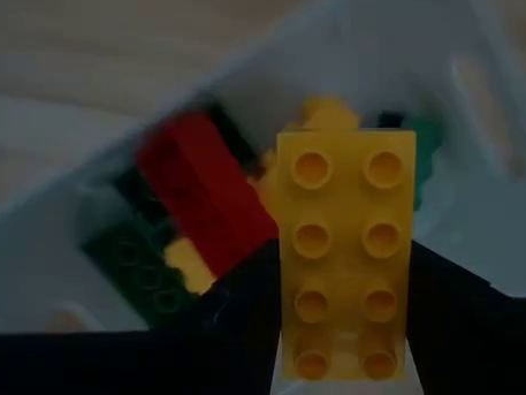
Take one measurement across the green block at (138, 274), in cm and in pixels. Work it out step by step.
True span ≈ 2.8 cm
Endpoints: (119, 292), (161, 255)
Span in the image = √((161 - 119)² + (292 - 255)²) = 56 px
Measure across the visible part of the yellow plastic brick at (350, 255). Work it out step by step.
True span ≈ 3.0 cm
Endpoints: (280, 255), (409, 255)
Span in the image = 409 - 280 = 129 px
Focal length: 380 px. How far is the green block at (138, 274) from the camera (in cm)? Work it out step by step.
Depth = focal length · true span / span in the image = 380 · 2.8 / 56 = 19.0 cm
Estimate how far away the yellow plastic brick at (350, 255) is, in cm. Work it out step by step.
Depth = focal length · true span / span in the image = 380 · 3.0 / 129 = 8.8 cm
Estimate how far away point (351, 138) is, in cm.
8.3
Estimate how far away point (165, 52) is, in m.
0.186
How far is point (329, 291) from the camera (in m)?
0.089
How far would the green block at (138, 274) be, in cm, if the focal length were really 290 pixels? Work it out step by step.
Depth = focal length · true span / span in the image = 290 · 2.8 / 56 = 14.5 cm
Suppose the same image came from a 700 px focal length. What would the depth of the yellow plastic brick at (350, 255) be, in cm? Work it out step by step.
Depth = focal length · true span / span in the image = 700 · 3.0 / 129 = 16.3 cm
